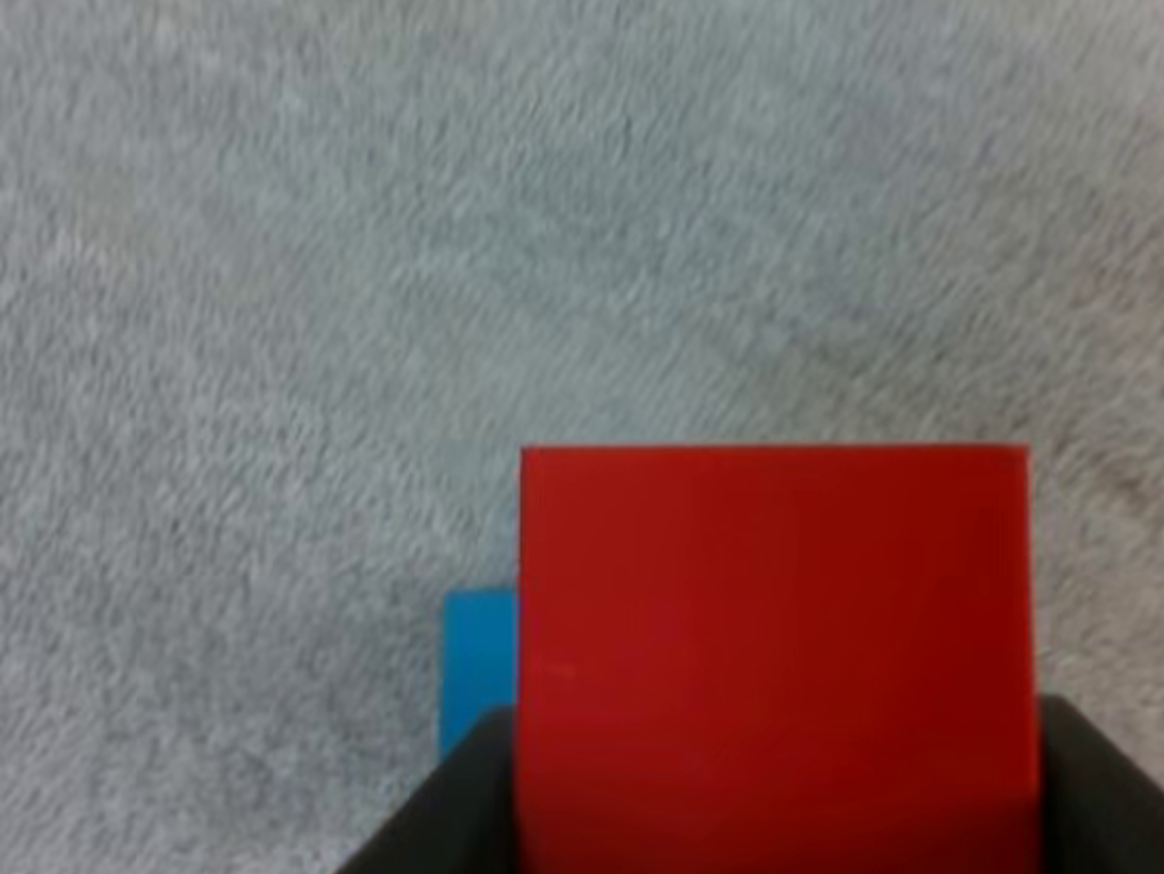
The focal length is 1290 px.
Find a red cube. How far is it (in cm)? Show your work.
Position in the image: (779, 672)
Endpoints: (521, 681), (1032, 681)
Apparent size = 1032 - 521 = 511 px
Real size ≈ 3.8 cm
Distance from the camera = focal length * real size / apparent size = 1290 * 3.8 / 511 = 9.6 cm
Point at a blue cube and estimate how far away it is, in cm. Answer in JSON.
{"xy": [480, 664], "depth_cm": 19.0}
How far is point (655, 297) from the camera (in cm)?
24.7
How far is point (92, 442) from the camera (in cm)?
23.3
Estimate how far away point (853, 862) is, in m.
0.094
